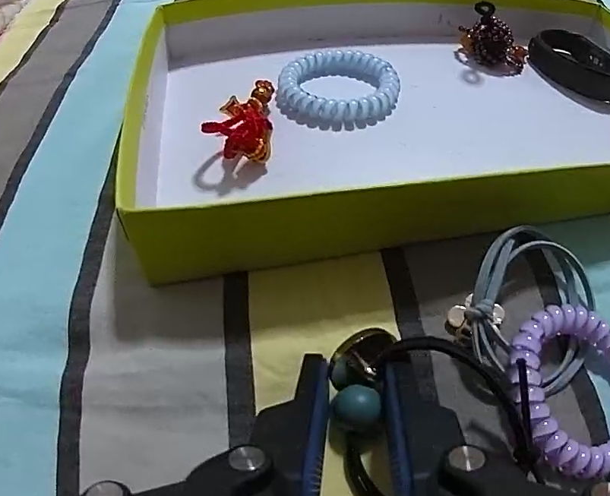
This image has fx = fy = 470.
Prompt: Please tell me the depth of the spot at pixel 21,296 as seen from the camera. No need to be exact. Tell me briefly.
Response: About 142 mm from the camera.

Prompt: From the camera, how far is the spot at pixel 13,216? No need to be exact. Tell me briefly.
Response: 165 mm or so.

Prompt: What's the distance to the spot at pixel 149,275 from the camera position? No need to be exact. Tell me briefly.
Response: Somewhere near 141 mm.

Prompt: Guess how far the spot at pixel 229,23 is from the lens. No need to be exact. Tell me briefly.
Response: It's roughly 223 mm from the lens.

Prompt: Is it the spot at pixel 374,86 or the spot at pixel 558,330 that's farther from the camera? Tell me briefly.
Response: The more distant is the spot at pixel 374,86.

